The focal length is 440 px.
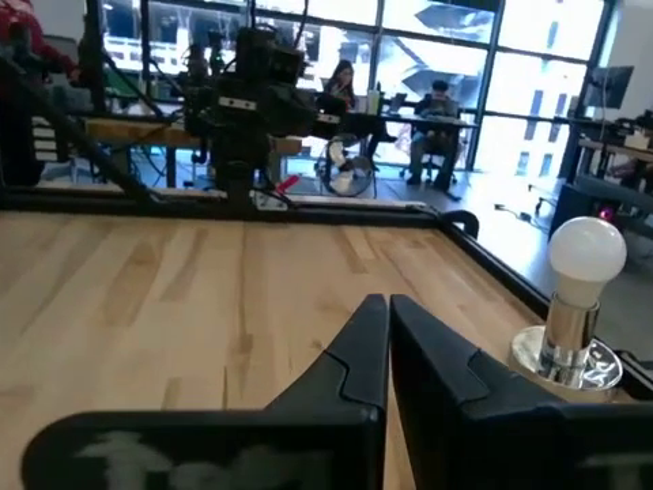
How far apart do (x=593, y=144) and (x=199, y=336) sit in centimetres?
383.3

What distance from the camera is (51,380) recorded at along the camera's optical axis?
1.149 feet

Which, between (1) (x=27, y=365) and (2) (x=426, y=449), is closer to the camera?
(2) (x=426, y=449)

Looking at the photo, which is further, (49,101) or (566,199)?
(566,199)

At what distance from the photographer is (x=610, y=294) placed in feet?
8.671

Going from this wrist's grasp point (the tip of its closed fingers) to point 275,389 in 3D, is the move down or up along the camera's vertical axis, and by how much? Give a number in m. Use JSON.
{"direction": "down", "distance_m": 0.099}

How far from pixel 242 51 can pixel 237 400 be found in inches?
17.64

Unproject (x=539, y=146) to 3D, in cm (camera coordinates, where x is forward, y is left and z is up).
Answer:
(473.5, -236.6, 109.5)

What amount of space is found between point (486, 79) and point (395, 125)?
1160 millimetres

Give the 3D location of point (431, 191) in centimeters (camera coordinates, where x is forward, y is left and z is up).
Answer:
(451.7, -109.9, 55.8)

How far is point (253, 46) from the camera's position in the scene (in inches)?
22.92

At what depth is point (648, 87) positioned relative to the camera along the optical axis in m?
3.623

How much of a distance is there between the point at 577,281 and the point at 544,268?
2.798m

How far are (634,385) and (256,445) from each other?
0.461m

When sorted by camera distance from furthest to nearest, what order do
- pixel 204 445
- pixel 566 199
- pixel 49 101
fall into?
pixel 566 199 → pixel 49 101 → pixel 204 445

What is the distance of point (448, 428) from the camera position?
64 millimetres

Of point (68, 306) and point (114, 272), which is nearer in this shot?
point (68, 306)

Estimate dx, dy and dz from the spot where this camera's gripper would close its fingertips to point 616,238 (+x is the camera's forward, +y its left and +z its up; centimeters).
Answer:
(23.4, -21.8, 2.2)

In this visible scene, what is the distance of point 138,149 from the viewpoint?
1.624m

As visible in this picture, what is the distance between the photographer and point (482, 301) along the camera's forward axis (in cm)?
54.3

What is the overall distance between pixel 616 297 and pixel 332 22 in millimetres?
3647

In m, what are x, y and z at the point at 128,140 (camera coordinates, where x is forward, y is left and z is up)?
(1.625, 0.707, 0.375)

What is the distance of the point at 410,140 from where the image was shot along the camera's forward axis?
459.4cm

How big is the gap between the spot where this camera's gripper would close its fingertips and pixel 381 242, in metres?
0.606

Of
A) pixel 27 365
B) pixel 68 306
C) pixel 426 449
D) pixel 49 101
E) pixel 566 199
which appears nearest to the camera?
pixel 426 449

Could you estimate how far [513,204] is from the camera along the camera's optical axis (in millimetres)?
4232

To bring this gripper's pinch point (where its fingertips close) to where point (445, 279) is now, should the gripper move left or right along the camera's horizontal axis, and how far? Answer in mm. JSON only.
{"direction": "right", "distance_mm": 146}
